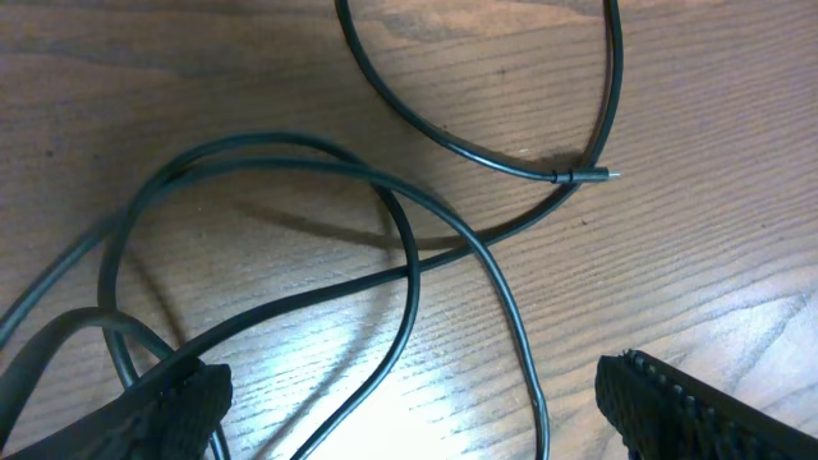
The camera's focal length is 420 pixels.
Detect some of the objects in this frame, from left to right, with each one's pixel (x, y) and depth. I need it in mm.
1. black cable: [18, 382], 128 mm
2. black cable: [164, 182], 141 mm
3. black cable: [169, 178], 141 mm

